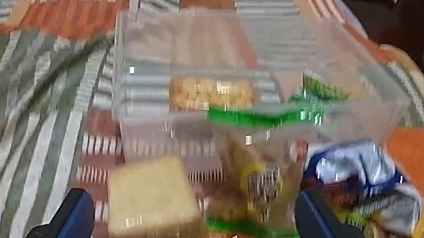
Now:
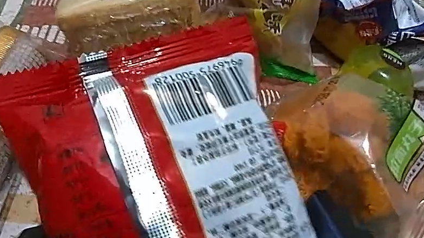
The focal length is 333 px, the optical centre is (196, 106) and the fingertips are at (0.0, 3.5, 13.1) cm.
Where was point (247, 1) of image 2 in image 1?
[242, 193]
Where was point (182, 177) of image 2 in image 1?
out of view
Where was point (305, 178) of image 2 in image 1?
out of view
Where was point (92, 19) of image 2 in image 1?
[135, 236]
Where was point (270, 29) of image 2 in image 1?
[259, 214]
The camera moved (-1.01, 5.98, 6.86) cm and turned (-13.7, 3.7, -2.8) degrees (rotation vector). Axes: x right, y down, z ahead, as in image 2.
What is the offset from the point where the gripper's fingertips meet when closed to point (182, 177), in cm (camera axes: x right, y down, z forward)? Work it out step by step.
Match in image 1: out of view, so can't triangulate
Depth: about 8.2 cm
Right of the camera = (x - centre x) * depth / focal length = (182 - 196) * 8.2 / 333 = -0.3 cm
Down from the camera = (y - centre y) * depth / focal length = (177 - 106) * 8.2 / 333 = 1.7 cm
Offset = (right, down, depth) - fingertips = (-0.3, 1.7, 8.2) - (0.0, 3.5, 13.1) = (-0.3, -1.8, -4.9) cm
Is that point where the fingertips would close? no
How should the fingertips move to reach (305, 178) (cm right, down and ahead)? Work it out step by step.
Match in image 1: out of view, so can't triangulate
Depth: about 11.9 cm
Right of the camera: about 4.1 cm
Down from the camera: about 2.7 cm
Offset = (right, down, depth) - fingertips = (4.1, 2.7, 11.9) - (0.0, 3.5, 13.1) = (4.1, -0.8, -1.2) cm
Is that point where the fingertips would close? maybe
